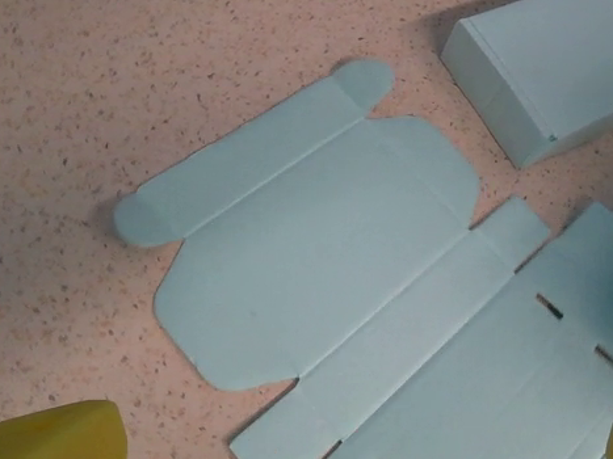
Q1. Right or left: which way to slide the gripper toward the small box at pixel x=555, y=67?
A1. right

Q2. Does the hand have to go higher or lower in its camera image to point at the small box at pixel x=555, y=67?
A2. up

